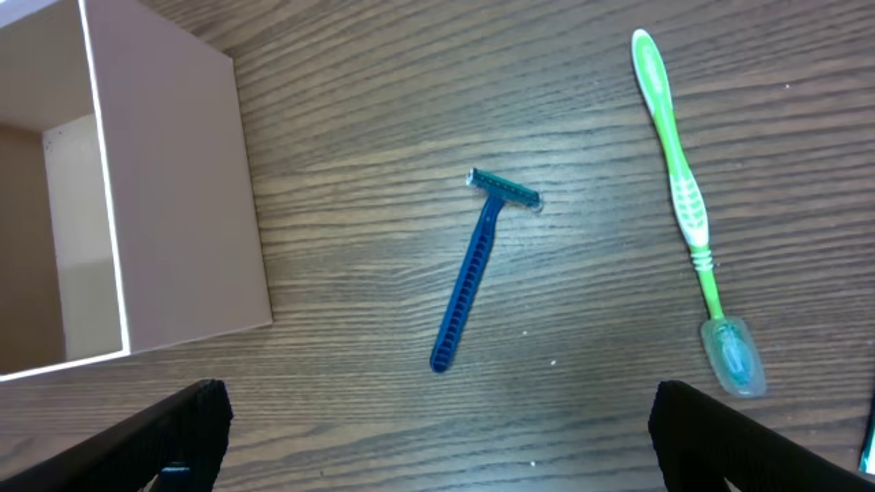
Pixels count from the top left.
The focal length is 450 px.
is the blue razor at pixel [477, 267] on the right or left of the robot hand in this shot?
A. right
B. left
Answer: A. right
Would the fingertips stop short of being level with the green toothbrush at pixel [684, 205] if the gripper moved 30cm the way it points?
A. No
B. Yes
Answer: A. No
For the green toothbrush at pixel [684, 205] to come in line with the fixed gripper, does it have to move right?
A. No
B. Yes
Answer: A. No
